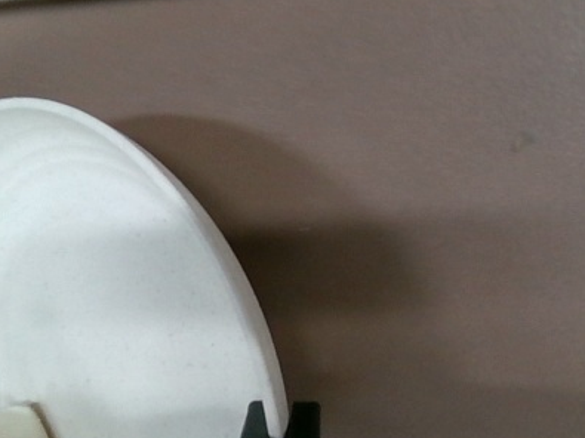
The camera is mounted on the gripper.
Question: What's the camera depth reading for the plate at (65, 312)?
Answer: 205 mm

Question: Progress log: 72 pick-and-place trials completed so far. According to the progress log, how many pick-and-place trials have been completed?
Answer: According to the log, 72 pick-and-place trials have been completed.

Question: What depth does the camera see pixel (101, 273) at?
Answer: 193 mm

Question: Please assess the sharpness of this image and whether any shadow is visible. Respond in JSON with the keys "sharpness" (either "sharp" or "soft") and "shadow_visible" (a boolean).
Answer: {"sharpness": "soft", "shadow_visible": true}

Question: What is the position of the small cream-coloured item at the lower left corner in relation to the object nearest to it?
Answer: The small cream-coloured item is on the white plate.

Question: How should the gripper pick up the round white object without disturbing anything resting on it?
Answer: It should grasp the rim gently and keep the object level while lifting it slowly.

